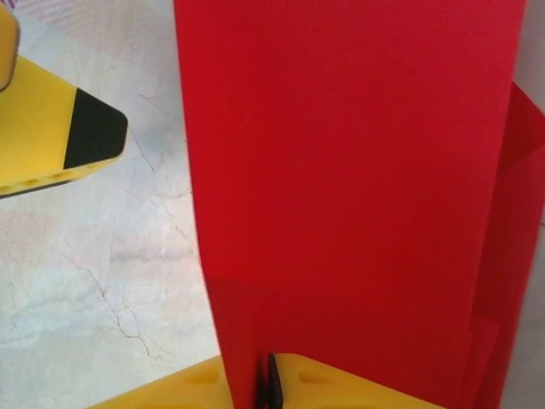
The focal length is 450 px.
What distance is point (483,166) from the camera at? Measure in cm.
roughly 10.2 cm
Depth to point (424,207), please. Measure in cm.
roughly 10.6 cm
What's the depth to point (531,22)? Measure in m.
roughly 0.112 m
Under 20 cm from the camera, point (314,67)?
yes
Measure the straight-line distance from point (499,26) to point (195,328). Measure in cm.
roughly 13.6 cm
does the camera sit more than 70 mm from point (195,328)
yes
